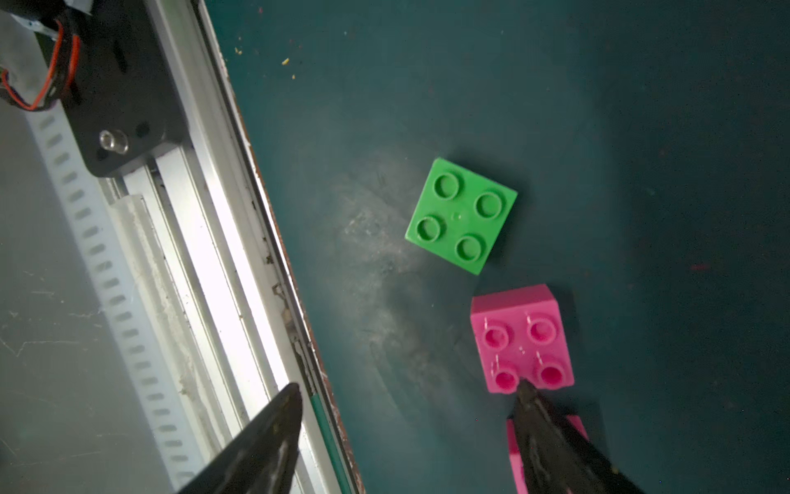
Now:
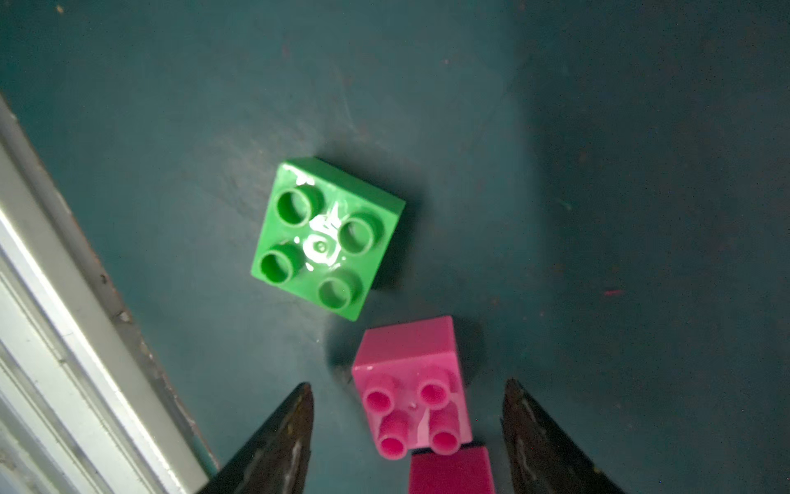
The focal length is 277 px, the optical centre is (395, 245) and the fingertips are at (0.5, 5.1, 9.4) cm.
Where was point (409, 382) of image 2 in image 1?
[518, 328]
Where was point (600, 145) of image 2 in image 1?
[677, 141]
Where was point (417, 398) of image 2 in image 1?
[527, 337]
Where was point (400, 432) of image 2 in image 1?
[512, 367]
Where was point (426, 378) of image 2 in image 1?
[535, 318]
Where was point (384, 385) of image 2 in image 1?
[500, 325]
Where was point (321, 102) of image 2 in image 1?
[452, 124]
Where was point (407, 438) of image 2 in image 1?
[518, 373]
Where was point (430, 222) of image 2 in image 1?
[531, 210]
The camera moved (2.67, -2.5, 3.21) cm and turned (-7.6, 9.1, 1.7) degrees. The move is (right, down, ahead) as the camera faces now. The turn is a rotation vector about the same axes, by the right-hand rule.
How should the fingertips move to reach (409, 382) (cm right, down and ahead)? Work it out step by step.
Same point in image 1: (518, 328)
Lens distortion: small
Corrected for the turn = (518, 328) rotated by (7.6, -9.1, -1.7) degrees = (467, 283)
Shift in y = 283 − 382 = -99 px
Pixels from centre = 283 − 245 = 38 px
Depth = (focal length × move down − pixels from centre × move ahead) ÷ shift = (277 × (-2.5) − 38 × 3.21) ÷ (-99) = (-692.5 − 121.98) ÷ (-99) = -814.48 ÷ (-99) = 8.2 cm
Right of the camera ≈ 0.4 cm
Down from the camera ≈ 3.8 cm
Offset = (right, down, depth) − fingertips = (0.4, 3.8, 8.2) − (0.5, 5.1, 9.4) = (-0.1, -1.3, -1.2) cm
If I closed now, would that point be between the fingertips? maybe
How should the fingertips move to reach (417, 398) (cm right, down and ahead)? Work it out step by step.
Same point in image 1: (527, 337)
Lens distortion: small
Corrected for the turn = (527, 337) rotated by (7.6, -9.1, -1.7) degrees = (475, 291)
Shift in y = 291 − 398 = -107 px
Pixels from centre = 291 − 245 = 46 px
Depth = (focal length × move down − pixels from centre × move ahead) ÷ shift = (277 × (-2.5) − 46 × 3.21) ÷ (-107) = (-692.5 − 147.66) ÷ (-107) = -840.16 ÷ (-107) = 7.9 cm
Right of the camera ≈ 0.6 cm
Down from the camera ≈ 4.0 cm
Offset = (right, down, depth) − fingertips = (0.6, 4.0, 7.9) − (0.5, 5.1, 9.4) = (0.1, -1.1, -1.5) cm
If I closed now, would that point be between the fingertips? maybe
